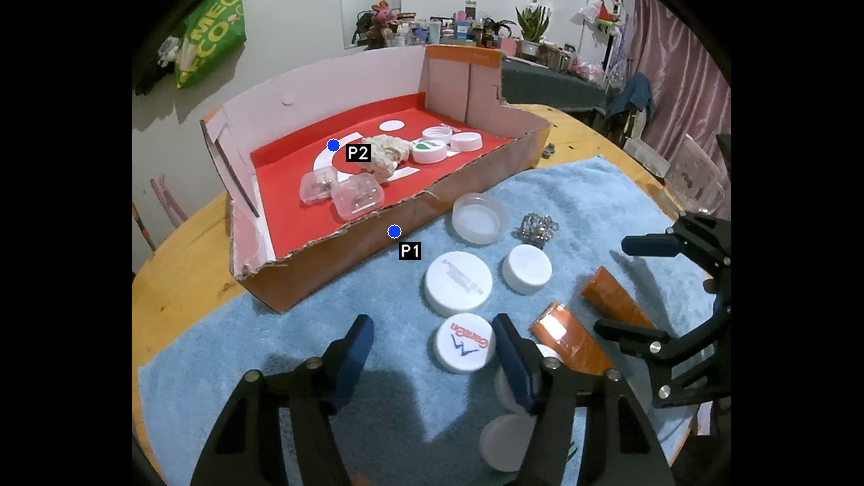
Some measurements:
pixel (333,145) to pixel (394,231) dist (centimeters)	17.3
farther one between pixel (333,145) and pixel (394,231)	pixel (333,145)
